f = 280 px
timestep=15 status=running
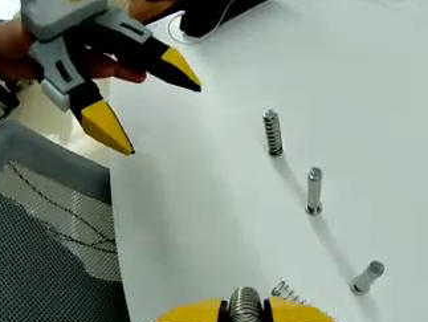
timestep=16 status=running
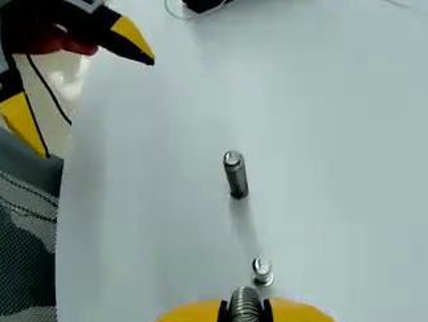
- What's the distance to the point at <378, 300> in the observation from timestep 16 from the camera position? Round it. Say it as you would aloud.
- seventeen centimetres
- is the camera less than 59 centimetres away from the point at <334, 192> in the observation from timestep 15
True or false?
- true
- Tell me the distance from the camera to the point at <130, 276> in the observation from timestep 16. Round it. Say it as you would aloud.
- twenty-two centimetres
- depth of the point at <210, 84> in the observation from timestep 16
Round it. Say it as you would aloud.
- thirty-three centimetres
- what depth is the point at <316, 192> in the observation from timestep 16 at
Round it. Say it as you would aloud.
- twenty-three centimetres
